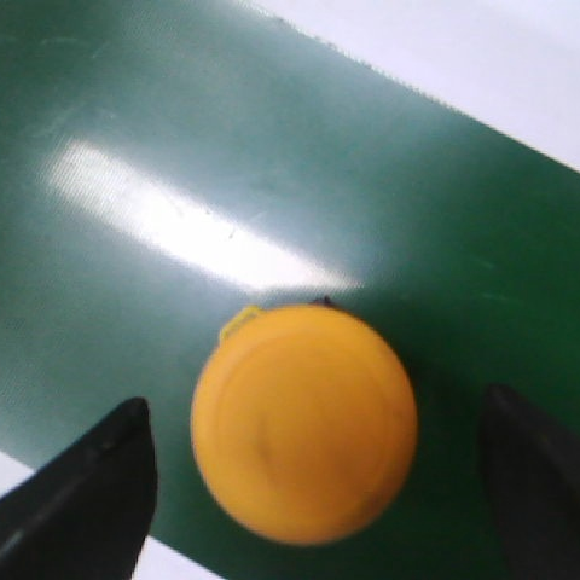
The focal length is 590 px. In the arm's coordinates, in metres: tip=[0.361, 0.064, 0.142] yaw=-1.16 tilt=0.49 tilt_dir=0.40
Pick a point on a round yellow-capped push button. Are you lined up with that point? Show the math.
Round yellow-capped push button: at (305, 421)
Where the gripper would land: (327, 439)
Offset right in the picture ≈ -0.004 m
Offset up in the picture ≈ 0.005 m
Picture right, in the arm's axes = (cos(yaw), sin(yaw)) = (cos(-1.16), sin(-1.16)) = (0.399, -0.917)
Picture up, in the arm's axes = (-sin(yaw), cos(yaw)) = (0.917, 0.399)
Move = offset right × picture right + offset up × picture up = -0.004 × (0.399, -0.917) + 0.005 × (0.917, 0.399) = (0.003, 0.006) m
New position = tip + move = (0.361, 0.064) + (0.003, 0.006) = (0.364, 0.070) m
Distance to move = √(0.003² + 0.006²) = 0.007 m
Lined up (within 0.02 m)? 0.007 < 0.02, so yes
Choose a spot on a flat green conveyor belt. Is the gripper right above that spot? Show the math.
Flat green conveyor belt: at (497, 265)
Where the gripper would land: (327, 439)
Offset right in the picture ≈ 0.051 m
Offset up in the picture ≈ 0.041 m
Picture right, in the arm's axes = (cos(yaw), sin(yaw)) = (cos(-1.16), sin(-1.16)) = (0.399, -0.917)
Picture up, in the arm's axes = (-sin(yaw), cos(yaw)) = (0.917, 0.399)
Move = offset right × picture right + offset up × picture up = 0.051 × (0.399, -0.917) + 0.041 × (0.917, 0.399) = (0.058, -0.030) m
New position = tip + move = (0.361, 0.064) + (0.058, -0.030) = (0.419, 0.034) m
Distance to move = √(0.058² + (-0.030)²) = 0.065 m
Lined up (within 0.02 m)? 0.065 ≥ 0.02, so no
